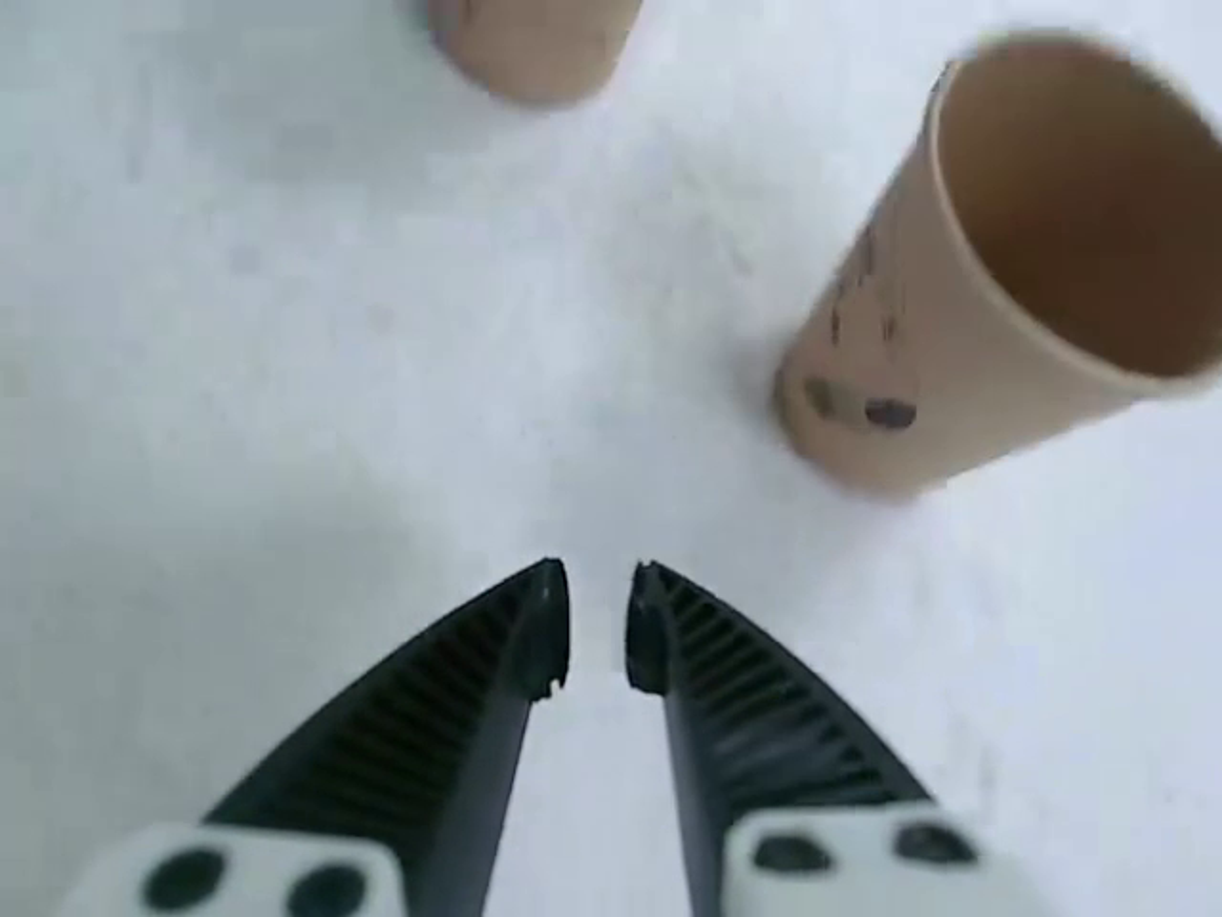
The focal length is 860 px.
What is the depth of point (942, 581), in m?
0.22
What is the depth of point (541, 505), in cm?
20.1
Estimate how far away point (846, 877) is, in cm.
7.3
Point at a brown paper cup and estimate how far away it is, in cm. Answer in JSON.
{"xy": [961, 371], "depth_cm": 16.0}
